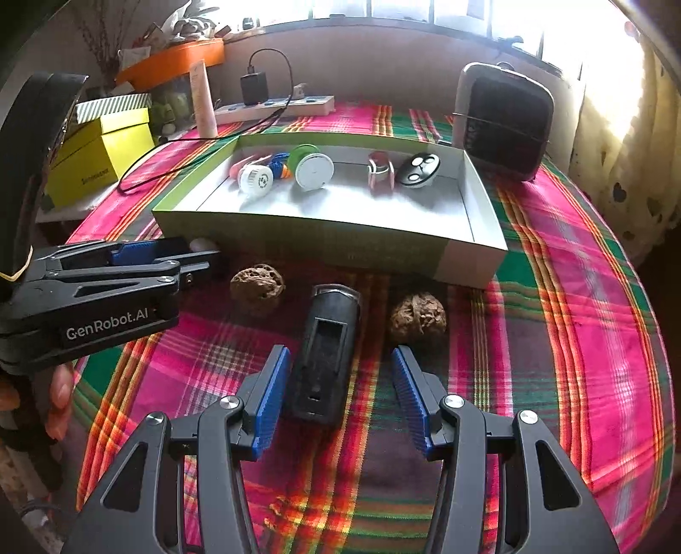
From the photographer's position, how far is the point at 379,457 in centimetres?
9.6

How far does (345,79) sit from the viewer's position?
0.472m

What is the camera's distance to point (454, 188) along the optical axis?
22.3 centimetres

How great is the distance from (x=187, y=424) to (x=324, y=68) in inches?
26.66

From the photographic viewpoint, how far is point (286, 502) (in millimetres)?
83

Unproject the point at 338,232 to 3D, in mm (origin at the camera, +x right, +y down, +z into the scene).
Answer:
(0, -29, 140)

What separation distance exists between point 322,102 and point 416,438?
18.65 inches

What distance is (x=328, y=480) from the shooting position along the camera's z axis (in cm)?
9.0

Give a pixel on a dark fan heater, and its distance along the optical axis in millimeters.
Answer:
(502, 119), 199 millimeters

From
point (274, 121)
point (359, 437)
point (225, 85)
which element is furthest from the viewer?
point (225, 85)

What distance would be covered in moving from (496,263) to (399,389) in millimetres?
91

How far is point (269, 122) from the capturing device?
15.00 inches

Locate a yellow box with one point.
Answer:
(102, 154)

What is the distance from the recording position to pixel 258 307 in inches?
5.17

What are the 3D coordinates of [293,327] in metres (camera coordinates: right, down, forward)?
(-0.024, 0.022, 0.139)

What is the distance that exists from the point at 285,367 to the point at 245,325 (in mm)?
45

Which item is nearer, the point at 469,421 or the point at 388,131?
the point at 469,421

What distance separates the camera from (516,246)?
0.176 meters

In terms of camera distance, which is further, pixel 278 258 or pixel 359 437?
pixel 278 258
